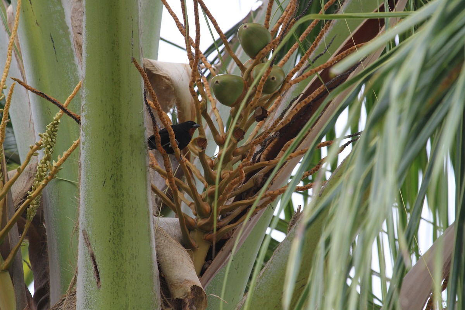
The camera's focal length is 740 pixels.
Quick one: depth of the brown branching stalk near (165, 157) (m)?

Approximately 1.52m

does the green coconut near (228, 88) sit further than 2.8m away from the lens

No

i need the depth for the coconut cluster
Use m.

Approximately 1.59m

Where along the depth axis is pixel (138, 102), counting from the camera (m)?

Approximately 1.50m

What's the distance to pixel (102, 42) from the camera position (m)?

Approximately 1.48m

